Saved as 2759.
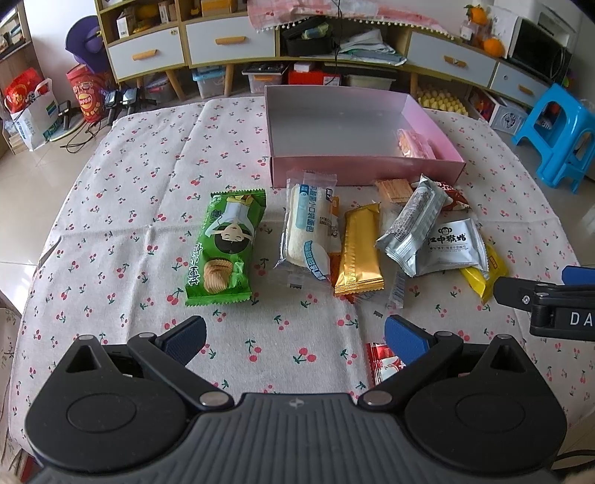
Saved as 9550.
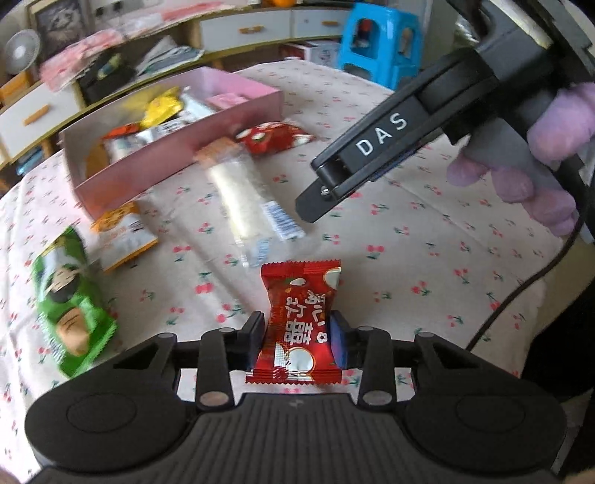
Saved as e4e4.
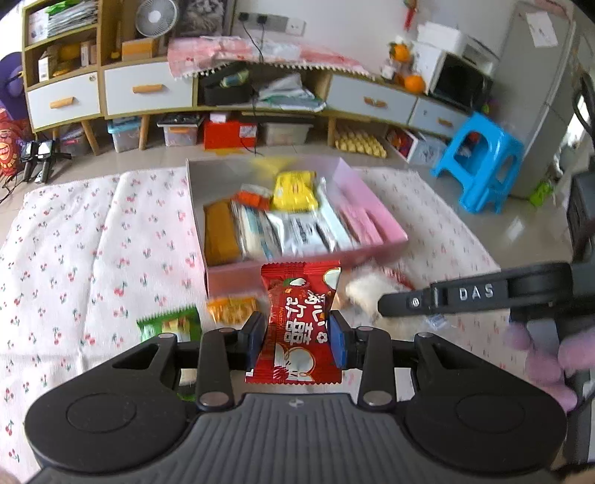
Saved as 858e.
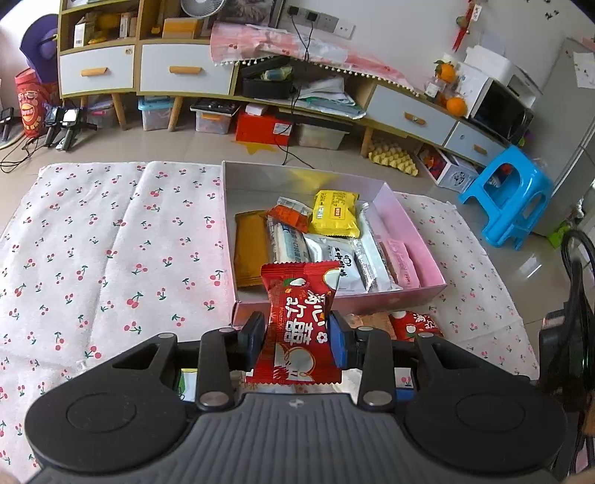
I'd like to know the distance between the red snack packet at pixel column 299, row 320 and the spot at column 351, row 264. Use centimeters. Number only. 18
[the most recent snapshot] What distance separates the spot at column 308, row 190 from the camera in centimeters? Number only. 39
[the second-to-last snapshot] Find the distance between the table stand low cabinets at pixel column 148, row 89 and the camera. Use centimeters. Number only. 80
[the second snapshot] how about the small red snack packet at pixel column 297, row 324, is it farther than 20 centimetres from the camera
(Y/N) N.
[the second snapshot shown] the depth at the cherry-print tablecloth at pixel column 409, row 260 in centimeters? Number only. 20
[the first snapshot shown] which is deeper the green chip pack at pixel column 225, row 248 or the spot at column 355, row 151 spot at column 355, row 151
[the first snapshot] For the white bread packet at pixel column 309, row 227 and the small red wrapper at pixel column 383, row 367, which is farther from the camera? white bread packet
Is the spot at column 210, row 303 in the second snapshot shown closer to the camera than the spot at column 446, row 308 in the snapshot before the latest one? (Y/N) N.
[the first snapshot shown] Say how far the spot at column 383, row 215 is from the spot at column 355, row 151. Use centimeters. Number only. 14
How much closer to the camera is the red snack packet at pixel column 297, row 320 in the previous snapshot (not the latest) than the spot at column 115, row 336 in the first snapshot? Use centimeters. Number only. 8
